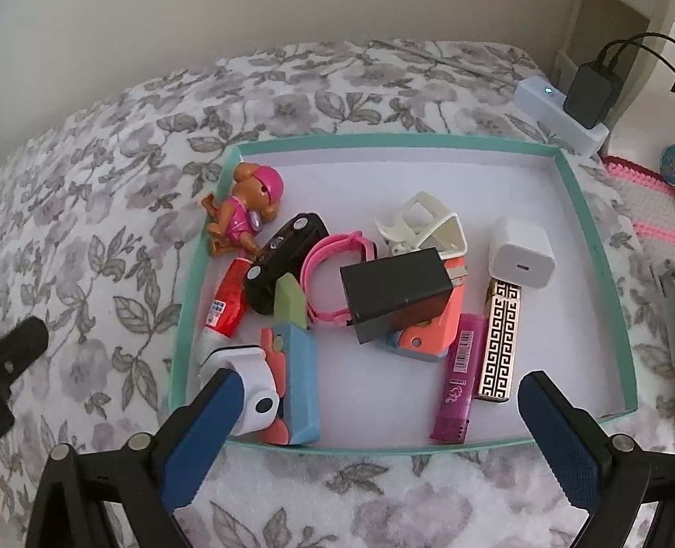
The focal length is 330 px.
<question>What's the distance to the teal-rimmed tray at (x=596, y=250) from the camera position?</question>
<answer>194 millimetres</answer>
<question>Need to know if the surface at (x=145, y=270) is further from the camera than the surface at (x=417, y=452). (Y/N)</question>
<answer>Y</answer>
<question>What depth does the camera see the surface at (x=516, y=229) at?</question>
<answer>195 millimetres</answer>
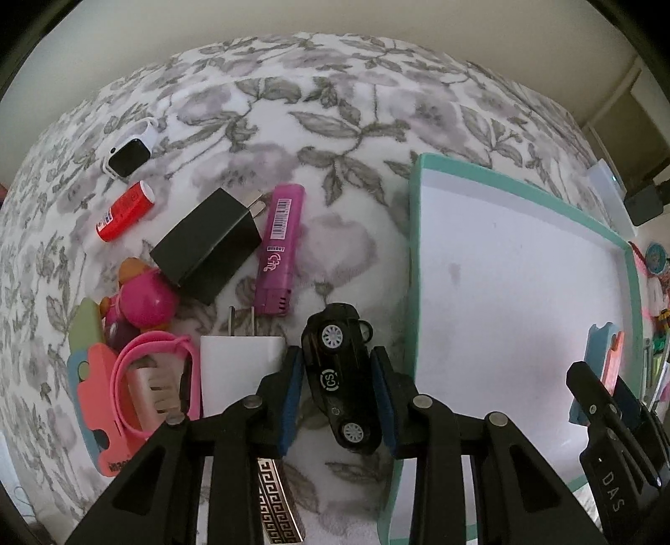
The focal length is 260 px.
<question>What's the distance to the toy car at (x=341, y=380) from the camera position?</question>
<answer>99 millimetres</answer>
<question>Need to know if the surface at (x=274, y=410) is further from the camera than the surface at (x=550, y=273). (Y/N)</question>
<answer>N</answer>
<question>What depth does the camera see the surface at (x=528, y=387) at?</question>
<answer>129 millimetres</answer>
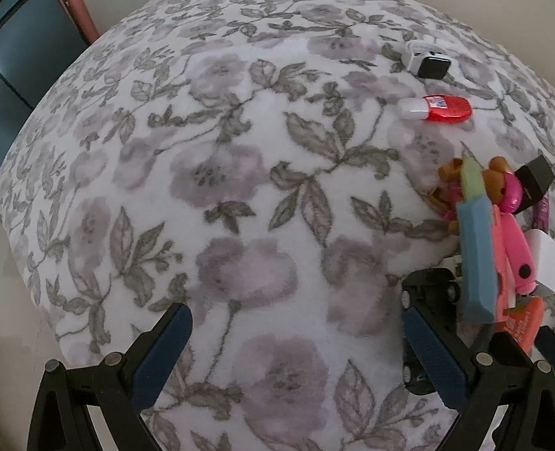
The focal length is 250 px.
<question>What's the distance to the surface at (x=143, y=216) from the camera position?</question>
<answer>178 millimetres</answer>
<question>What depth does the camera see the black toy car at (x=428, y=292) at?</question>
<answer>115 millimetres</answer>
